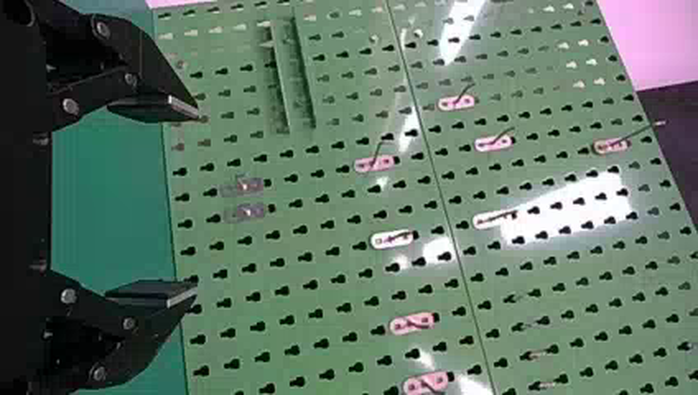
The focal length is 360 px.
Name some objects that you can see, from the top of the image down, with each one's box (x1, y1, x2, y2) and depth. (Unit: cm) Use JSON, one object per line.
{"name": "green perforated metal board", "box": [156, 0, 698, 395], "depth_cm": 69.9}
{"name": "pink hook plate", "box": [438, 95, 476, 112], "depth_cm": 76.3}
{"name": "pink hook plate", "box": [474, 135, 514, 151], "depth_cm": 74.7}
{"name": "pink hook plate", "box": [594, 138, 631, 155], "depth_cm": 76.5}
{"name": "pink hook plate", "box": [354, 155, 395, 173], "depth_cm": 72.0}
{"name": "pink hook plate", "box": [472, 209, 519, 230], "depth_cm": 70.8}
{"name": "pink hook plate", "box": [370, 229, 415, 250], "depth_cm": 68.3}
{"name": "pink hook plate", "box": [389, 313, 436, 336], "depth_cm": 65.0}

